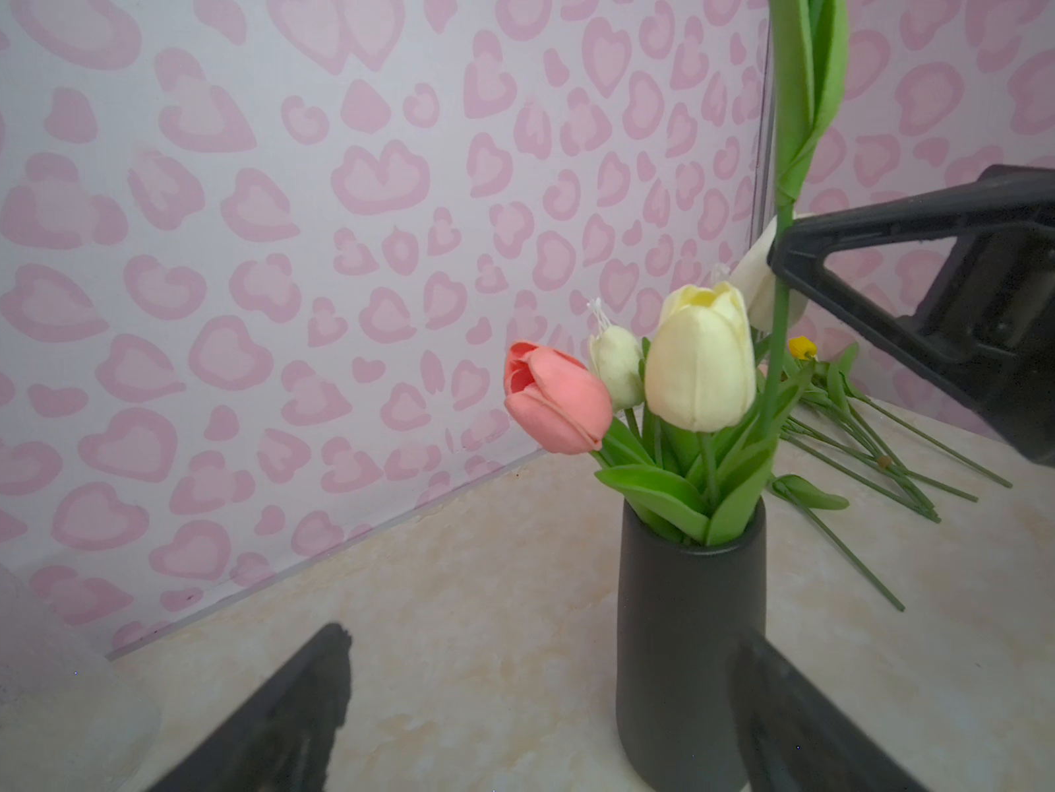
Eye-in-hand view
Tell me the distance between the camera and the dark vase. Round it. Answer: 0.22 m
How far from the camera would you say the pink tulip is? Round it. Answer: 0.15 m
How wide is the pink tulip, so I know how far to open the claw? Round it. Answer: 0.04 m
